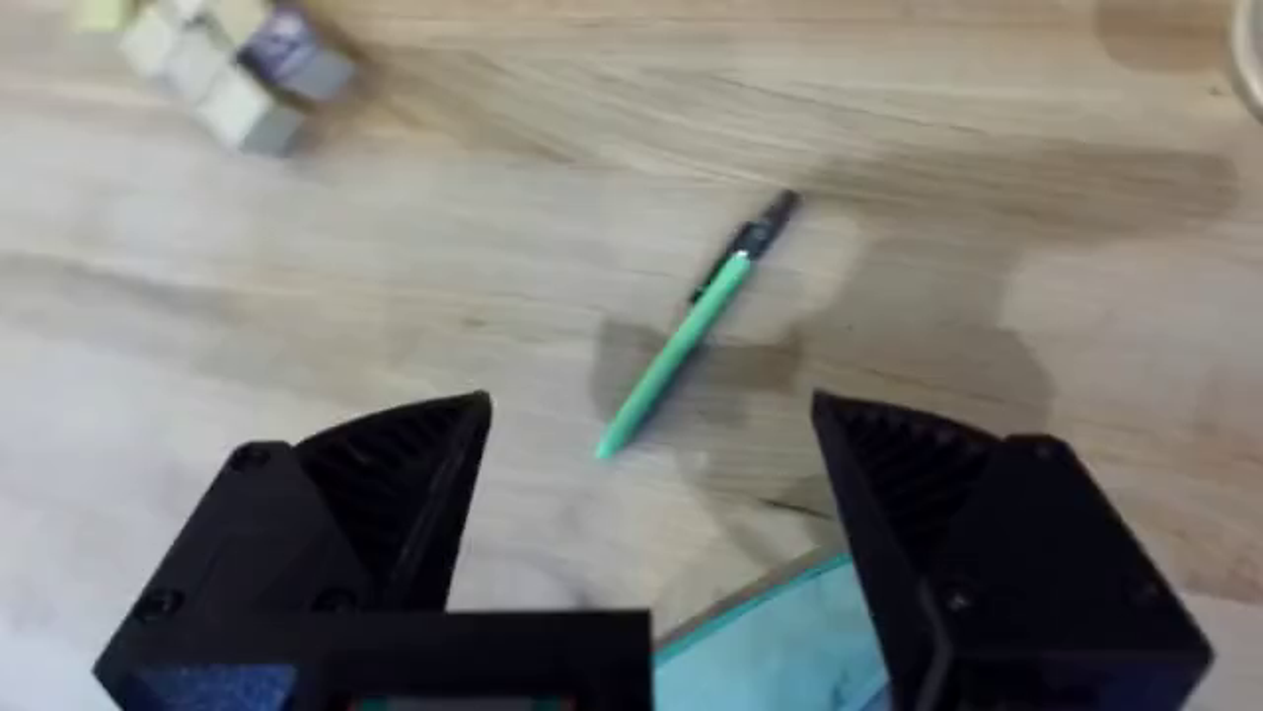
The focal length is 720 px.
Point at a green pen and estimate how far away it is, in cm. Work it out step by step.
Location: (760, 230)
Edge pixels: (597, 454), (787, 192)
Size in the image = √((787 − 597)² + (454 − 192)²) = 324 px
Physical size ≈ 14.6 cm
Depth = focal length × physical size / size in the image = 720 × 14.6 / 324 = 32.4 cm
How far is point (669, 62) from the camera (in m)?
0.326
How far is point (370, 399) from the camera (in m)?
0.376
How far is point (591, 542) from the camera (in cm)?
34.8
